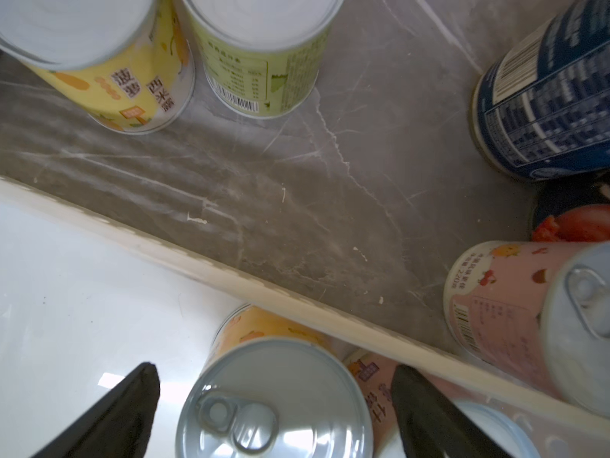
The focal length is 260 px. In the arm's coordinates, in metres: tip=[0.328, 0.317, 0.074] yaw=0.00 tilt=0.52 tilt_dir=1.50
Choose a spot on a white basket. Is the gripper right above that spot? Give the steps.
White basket: at (51, 296)
Where the gripper would land: (272, 371)
Offset right in the picture ≈ -0.130 m
Offset up in the picture ≈ 0.016 m
Picture right, in the arm's axes = (cos(yaw), sin(yaw)) = (cos(0.00), sin(0.00)) = (1.000, 0.000)
Picture up, in the arm's axes = (-sin(yaw), cos(yaw)) = (0.000, 1.000)
Move = offset right · picture right + offset up · picture up = -0.130 · (1.000, 0.000) + 0.016 · (0.000, 1.000) = (-0.130, 0.016) m
New position = tip + move = (0.328, 0.317) + (-0.130, 0.016) = (0.198, 0.333) m
Length of the move = √((-0.130)² + 0.016²) = 0.131 m
Lined up (within 0.02 m)? 0.131 ≥ 0.02, so no
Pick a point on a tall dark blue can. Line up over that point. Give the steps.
Tall dark blue can: at (549, 116)
Where the gripper would land: (272, 371)
Offset right in the picture ≈ 0.140 m
Offset up in the picture ≈ 0.108 m
Picture right, in the arm's axes = (cos(yaw), sin(yaw)) = (cos(0.00), sin(0.00)) = (1.000, 0.000)
Picture up, in the arm's axes = (-sin(yaw), cos(yaw)) = (0.000, 1.000)
Move = offset right · picture right + offset up · picture up = 0.140 · (1.000, 0.000) + 0.108 · (0.000, 1.000) = (0.140, 0.108) m
New position = tip + move = (0.328, 0.317) + (0.140, 0.108) = (0.468, 0.425) m
Length of the move = √(0.140² + 0.108²) = 0.177 m
Lined up before the move (within 0.02 m)? 0.177 ≥ 0.02, so no
